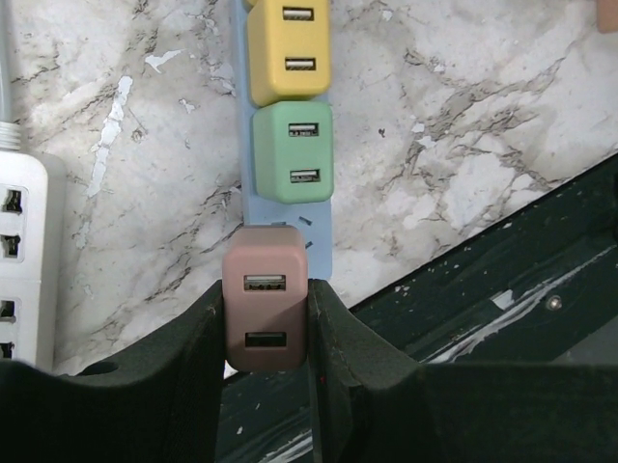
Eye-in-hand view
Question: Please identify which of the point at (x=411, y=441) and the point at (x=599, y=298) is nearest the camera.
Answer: The point at (x=411, y=441)

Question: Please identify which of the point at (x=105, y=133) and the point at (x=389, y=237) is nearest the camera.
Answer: The point at (x=105, y=133)

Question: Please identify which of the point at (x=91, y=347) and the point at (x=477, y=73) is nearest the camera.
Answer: The point at (x=91, y=347)

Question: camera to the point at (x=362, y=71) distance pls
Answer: 24.5 cm

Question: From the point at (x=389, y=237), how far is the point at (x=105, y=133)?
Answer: 17.4 cm

